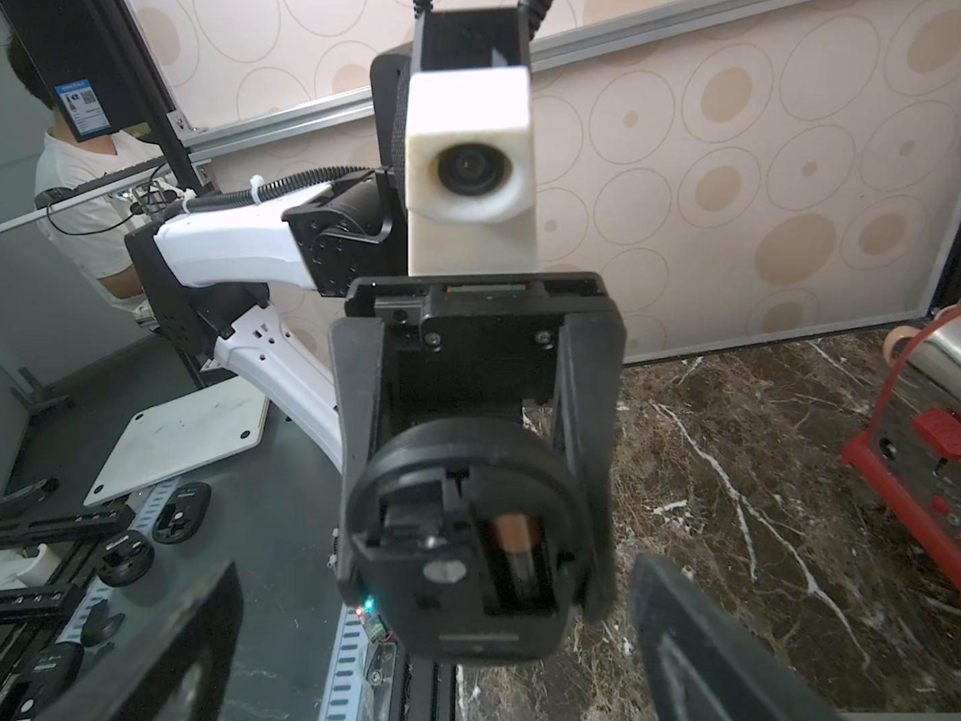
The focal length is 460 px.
Determine how far the end effector tips are from the copper-tipped battery. Give it in inches. Roughly is fine. Write numbers in words.
=> one inch
